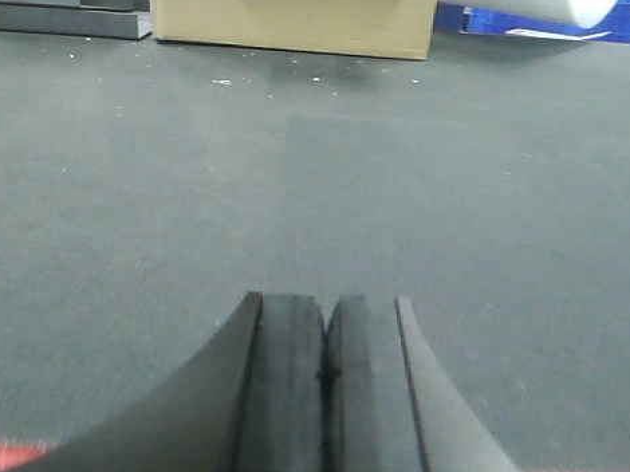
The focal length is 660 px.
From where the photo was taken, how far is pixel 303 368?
98mm

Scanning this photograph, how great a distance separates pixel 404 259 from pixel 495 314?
0.08 m

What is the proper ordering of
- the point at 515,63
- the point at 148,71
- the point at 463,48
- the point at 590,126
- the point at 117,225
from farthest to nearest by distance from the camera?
the point at 463,48
the point at 515,63
the point at 148,71
the point at 590,126
the point at 117,225

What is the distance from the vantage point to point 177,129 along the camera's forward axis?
2.120ft

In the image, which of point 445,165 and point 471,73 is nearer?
point 445,165

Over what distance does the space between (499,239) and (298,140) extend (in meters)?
0.24

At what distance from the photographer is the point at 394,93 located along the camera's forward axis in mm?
852

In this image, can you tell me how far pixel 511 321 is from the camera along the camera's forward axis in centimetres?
38.5

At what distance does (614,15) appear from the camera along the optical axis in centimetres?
160.4

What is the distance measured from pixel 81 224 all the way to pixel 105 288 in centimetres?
8.9

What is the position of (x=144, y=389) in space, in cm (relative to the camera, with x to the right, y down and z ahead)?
(-7.7, 6.9, 30.4)

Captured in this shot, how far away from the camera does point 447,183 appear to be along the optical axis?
576mm

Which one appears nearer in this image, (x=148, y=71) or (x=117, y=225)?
(x=117, y=225)

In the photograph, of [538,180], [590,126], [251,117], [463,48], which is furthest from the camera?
[463,48]

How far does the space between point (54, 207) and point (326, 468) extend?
43.2 cm

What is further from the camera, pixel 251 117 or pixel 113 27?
pixel 113 27

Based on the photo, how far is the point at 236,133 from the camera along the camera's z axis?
0.65m

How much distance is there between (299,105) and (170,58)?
0.26 m

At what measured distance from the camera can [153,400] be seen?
0.09m

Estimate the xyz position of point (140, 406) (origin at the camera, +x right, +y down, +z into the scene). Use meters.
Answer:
(-0.022, 0.021, 0.084)

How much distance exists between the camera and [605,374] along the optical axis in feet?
1.14

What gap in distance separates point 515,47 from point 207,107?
0.76 m

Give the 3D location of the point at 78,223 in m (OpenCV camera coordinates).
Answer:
(-0.160, -0.009, 0.449)
